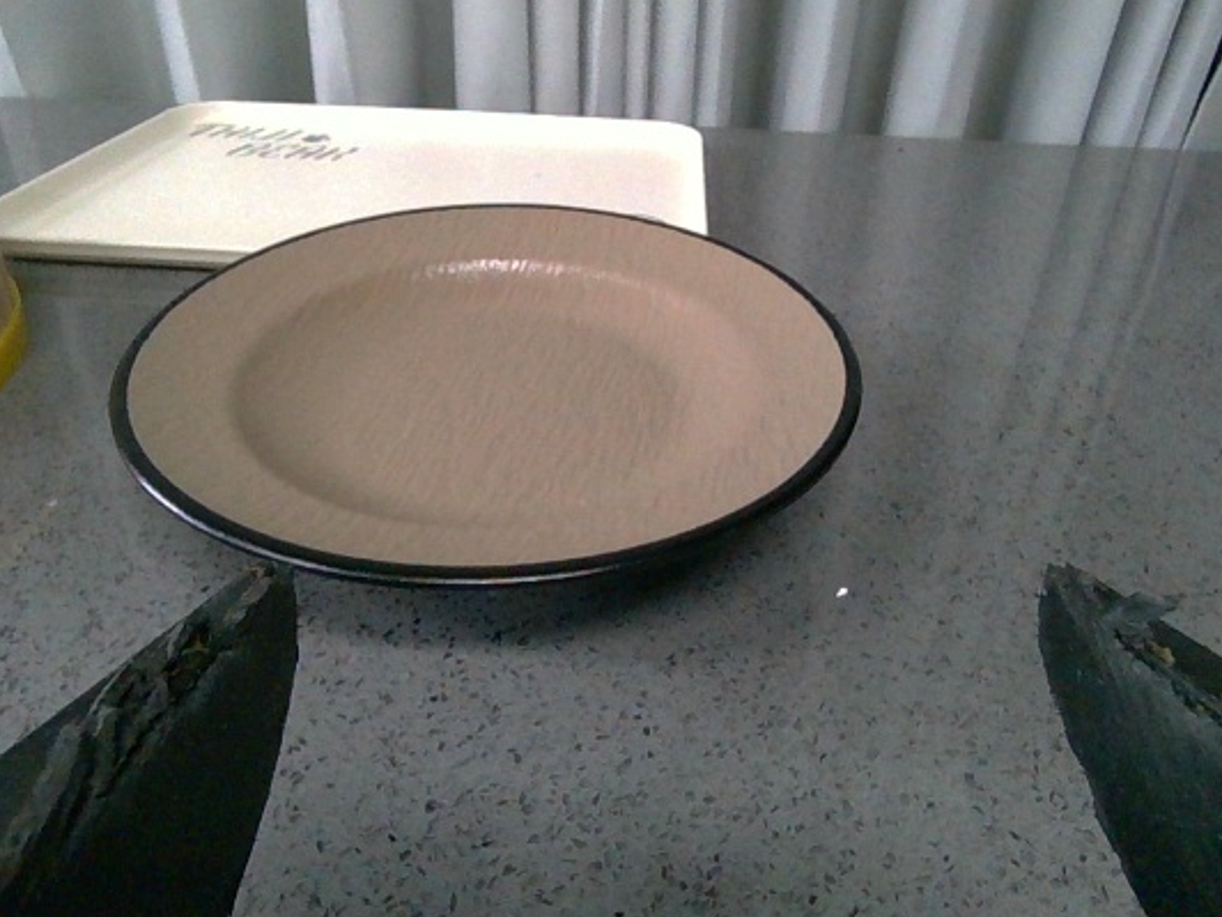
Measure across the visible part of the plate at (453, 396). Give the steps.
Real size ≈ 21.2 cm
Opposite edges: (111, 412), (856, 378)
Size in pixels = √((856 − 111)² + (412 − 378)²) = 746 px
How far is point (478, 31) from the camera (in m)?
0.668
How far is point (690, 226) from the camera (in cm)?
49.6
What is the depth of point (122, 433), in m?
0.240
